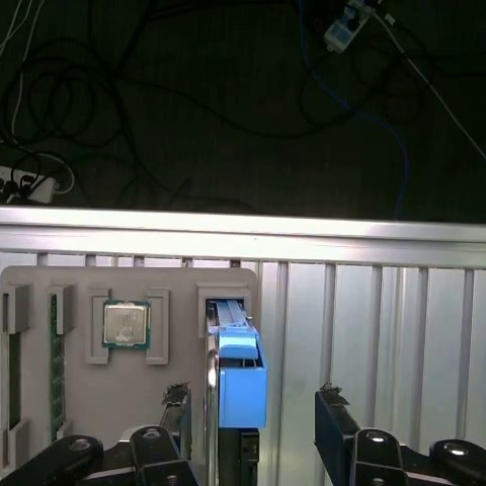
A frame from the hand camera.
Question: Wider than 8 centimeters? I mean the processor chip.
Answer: No

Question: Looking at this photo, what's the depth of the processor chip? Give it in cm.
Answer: Approximately 30.8 centimeters.

